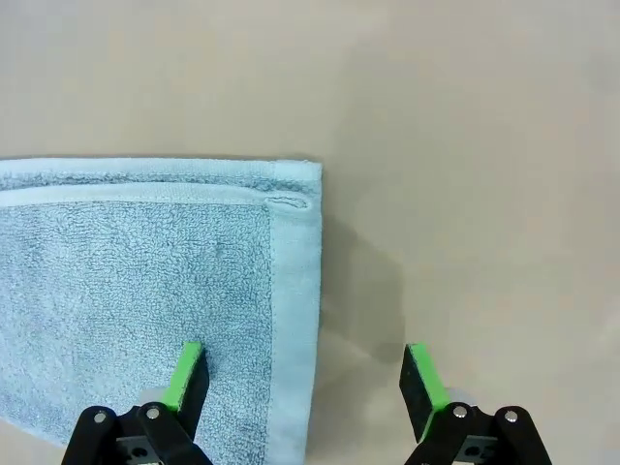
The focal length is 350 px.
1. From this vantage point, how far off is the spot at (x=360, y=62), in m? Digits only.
0.115
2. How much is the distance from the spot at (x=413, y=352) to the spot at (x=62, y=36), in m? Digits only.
0.195
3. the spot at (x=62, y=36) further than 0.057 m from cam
Yes
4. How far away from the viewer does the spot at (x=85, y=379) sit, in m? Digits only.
0.157
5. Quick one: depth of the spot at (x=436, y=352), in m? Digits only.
0.149
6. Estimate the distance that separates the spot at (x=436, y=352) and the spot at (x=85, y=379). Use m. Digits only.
0.186
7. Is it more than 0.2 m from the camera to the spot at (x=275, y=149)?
No
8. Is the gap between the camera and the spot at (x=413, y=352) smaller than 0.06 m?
No
